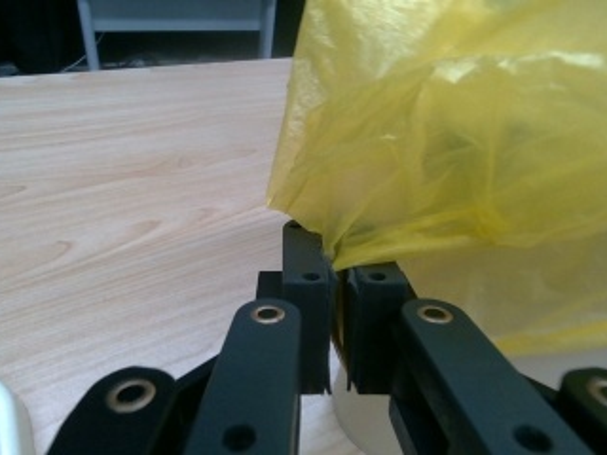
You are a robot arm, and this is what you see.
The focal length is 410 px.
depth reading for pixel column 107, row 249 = 22.8 cm.
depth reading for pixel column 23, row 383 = 16.6 cm.
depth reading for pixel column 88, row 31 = 145.1 cm.
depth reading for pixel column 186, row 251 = 23.7 cm.
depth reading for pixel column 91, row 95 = 35.3 cm.
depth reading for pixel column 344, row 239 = 9.6 cm.
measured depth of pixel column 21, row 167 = 26.7 cm.
